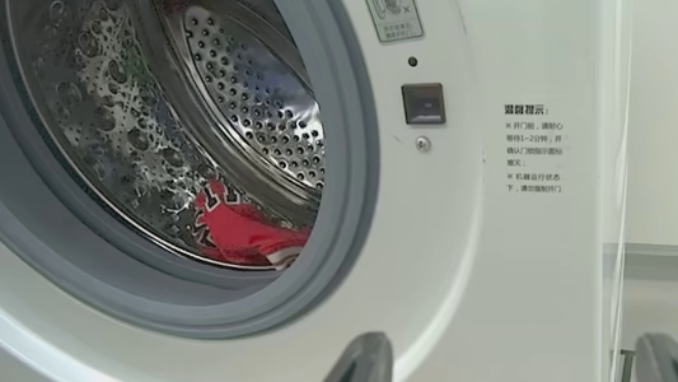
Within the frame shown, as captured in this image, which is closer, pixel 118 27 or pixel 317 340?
pixel 317 340

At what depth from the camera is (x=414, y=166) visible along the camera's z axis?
0.346 m

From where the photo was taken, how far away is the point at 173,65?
746 millimetres

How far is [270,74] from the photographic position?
0.753 meters

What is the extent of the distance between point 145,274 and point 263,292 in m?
0.126

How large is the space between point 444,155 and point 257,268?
8.81 inches

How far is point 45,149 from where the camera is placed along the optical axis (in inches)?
21.19

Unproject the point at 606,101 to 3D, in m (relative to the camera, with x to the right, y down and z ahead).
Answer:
(0.124, -0.044, 0.285)

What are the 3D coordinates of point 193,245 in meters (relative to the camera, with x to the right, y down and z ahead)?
(-0.116, 0.047, 0.558)

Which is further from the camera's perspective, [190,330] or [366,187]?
[190,330]

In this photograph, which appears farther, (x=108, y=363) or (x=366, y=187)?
(x=108, y=363)

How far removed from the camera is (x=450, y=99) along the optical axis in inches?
12.61

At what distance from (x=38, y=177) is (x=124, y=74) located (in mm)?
193

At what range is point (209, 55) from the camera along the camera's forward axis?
0.756 metres

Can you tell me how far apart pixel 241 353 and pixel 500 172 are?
0.810 feet

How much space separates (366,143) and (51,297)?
11.64 inches

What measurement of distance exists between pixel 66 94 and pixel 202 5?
219 millimetres

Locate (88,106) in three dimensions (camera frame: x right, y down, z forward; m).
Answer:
(-0.208, -0.068, 0.613)

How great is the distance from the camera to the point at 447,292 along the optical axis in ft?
1.203

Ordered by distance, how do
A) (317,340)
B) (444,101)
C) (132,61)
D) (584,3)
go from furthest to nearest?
(132,61)
(317,340)
(444,101)
(584,3)

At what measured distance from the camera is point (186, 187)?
0.606 meters

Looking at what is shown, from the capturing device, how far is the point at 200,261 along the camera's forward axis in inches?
21.44

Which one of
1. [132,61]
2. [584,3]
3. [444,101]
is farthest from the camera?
[132,61]
